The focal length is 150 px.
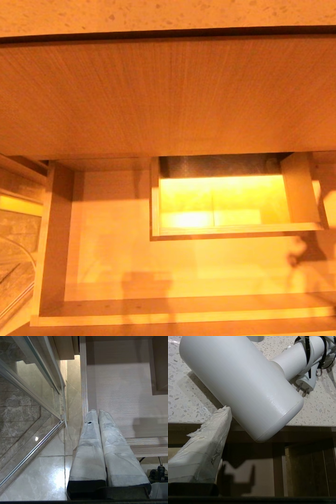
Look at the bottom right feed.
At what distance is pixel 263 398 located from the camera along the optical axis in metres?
0.13

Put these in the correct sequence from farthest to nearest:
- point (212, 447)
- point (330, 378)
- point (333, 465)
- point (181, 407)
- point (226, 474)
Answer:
point (226, 474), point (333, 465), point (330, 378), point (181, 407), point (212, 447)

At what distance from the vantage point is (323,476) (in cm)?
54.1

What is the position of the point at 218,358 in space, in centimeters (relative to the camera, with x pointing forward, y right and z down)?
(14.0, -2.9, -5.5)

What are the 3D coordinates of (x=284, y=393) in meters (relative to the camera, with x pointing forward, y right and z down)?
(0.136, 0.030, -0.025)

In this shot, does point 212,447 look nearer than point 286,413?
Yes

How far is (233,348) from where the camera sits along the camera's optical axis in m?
0.14

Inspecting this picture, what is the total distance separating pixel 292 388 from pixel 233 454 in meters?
0.66

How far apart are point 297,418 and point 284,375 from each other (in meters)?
0.07

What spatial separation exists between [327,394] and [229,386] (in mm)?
170

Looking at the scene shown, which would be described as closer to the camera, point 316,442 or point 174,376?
point 174,376

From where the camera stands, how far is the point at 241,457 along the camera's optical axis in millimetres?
767

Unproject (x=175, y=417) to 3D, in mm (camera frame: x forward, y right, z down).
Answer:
(176, -80, -3)

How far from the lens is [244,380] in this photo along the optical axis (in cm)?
13.7

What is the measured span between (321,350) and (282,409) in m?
0.13

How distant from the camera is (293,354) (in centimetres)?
17.6

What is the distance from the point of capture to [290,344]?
0.24 meters

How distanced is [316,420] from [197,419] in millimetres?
158

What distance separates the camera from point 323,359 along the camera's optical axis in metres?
0.21

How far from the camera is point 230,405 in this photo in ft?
0.49

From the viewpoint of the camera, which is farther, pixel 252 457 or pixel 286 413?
pixel 252 457

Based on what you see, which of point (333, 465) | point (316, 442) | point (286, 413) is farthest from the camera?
point (316, 442)

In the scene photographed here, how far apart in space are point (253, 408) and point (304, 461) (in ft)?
2.06
